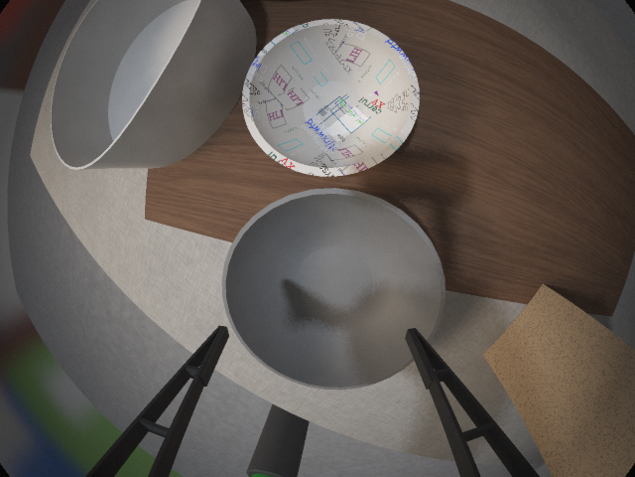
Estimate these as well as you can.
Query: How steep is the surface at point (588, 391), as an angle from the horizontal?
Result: 90 degrees
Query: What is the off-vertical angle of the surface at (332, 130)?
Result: 87 degrees
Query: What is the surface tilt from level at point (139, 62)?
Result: 0 degrees
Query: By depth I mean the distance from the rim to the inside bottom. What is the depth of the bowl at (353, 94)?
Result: 38 mm
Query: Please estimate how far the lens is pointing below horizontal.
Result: 75 degrees
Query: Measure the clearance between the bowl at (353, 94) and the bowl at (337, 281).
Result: 7 mm
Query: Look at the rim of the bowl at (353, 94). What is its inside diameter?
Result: 94 mm
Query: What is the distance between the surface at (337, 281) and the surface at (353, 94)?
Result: 138 mm
